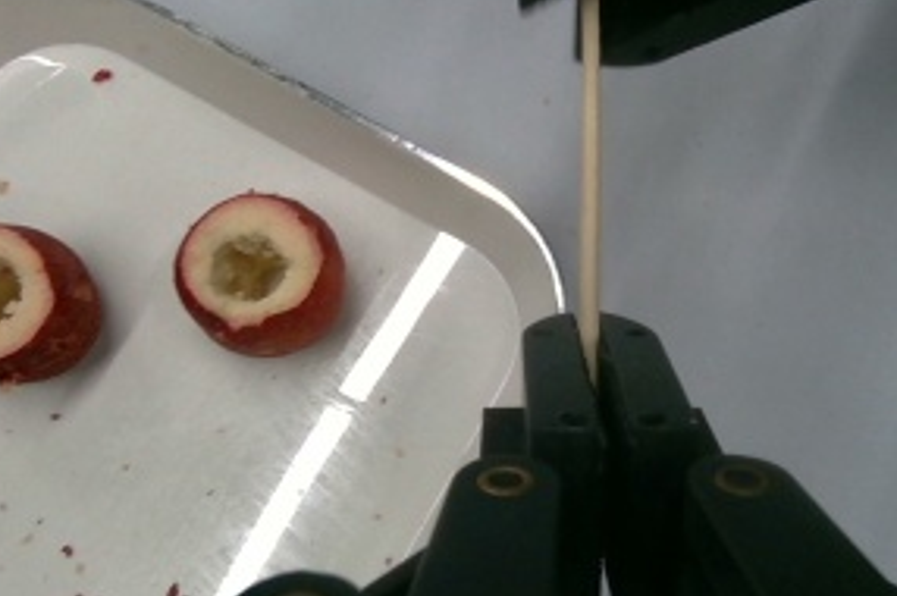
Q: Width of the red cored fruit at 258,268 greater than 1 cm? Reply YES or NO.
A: YES
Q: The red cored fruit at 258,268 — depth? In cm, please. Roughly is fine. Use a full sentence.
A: From the lens, the red cored fruit at 258,268 is about 13 cm away.
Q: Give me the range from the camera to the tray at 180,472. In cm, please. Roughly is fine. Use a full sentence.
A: From the lens, the tray at 180,472 is about 14 cm away.
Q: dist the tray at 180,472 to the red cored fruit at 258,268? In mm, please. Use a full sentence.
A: distance from the tray at 180,472 to the red cored fruit at 258,268 is roughly 44 mm
